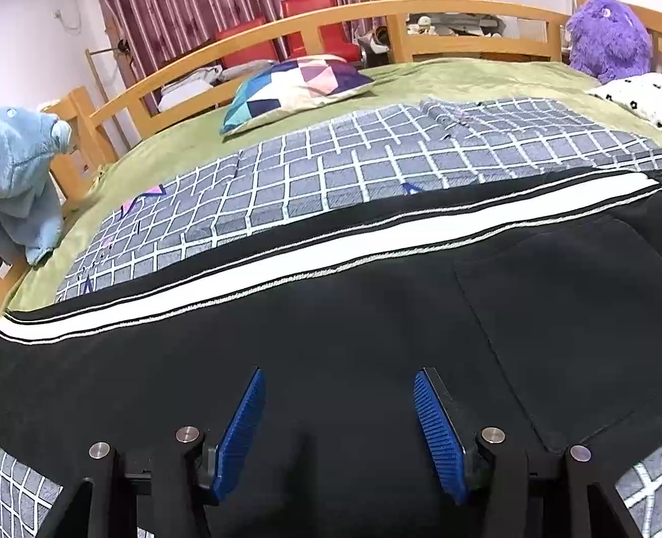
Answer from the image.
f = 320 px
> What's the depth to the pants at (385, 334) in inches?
~7.4 inches
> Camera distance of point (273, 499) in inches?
~5.1 inches
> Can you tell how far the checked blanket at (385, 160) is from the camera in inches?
~14.2 inches
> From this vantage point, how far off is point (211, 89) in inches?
~34.6 inches
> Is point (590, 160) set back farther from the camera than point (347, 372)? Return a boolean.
true
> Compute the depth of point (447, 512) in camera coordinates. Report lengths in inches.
~4.2 inches
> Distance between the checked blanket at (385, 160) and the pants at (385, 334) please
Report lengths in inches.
~9.6 inches
